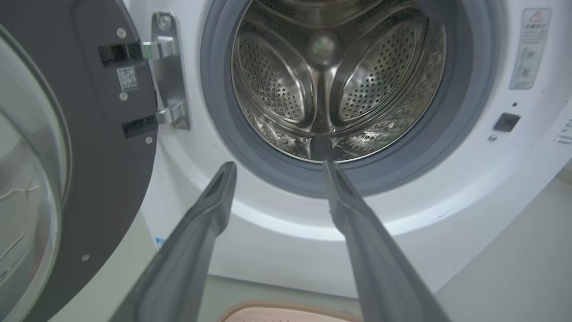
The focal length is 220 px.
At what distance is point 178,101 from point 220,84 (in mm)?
63

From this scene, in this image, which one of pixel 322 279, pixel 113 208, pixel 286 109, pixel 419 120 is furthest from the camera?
pixel 286 109

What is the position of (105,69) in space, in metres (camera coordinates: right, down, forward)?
(-0.163, -0.078, 0.196)

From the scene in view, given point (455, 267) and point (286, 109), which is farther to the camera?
point (286, 109)

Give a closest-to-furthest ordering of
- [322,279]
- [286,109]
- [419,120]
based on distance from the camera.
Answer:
[419,120], [322,279], [286,109]

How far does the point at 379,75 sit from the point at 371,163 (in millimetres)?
359

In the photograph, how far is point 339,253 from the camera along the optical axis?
0.408 m

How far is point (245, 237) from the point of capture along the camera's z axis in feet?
1.349

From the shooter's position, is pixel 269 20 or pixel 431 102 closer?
pixel 431 102

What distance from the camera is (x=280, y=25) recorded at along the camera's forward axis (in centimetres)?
56.6

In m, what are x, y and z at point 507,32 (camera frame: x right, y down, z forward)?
(0.227, -0.125, 0.210)

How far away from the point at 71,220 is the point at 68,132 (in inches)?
3.71

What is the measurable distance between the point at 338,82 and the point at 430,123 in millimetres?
365

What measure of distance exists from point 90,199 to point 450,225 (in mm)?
479

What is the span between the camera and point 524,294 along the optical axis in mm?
553

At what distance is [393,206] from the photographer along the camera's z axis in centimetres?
35.6

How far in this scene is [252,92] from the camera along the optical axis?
2.246ft

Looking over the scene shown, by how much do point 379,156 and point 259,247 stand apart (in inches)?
10.91

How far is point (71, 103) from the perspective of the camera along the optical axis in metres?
0.184

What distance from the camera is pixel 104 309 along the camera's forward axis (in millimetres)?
455

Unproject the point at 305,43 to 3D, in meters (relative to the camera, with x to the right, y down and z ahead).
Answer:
(0.056, -0.299, 0.585)

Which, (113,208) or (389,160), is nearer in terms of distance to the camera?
(113,208)

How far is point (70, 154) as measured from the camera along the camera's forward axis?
0.197 meters
